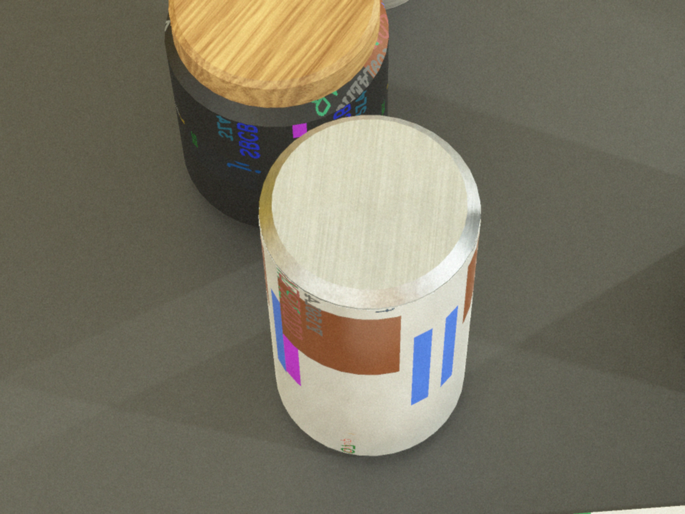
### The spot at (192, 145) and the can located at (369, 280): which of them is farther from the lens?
the spot at (192, 145)

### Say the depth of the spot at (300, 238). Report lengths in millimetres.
approximately 553 millimetres

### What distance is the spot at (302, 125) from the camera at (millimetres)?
approximately 626 millimetres

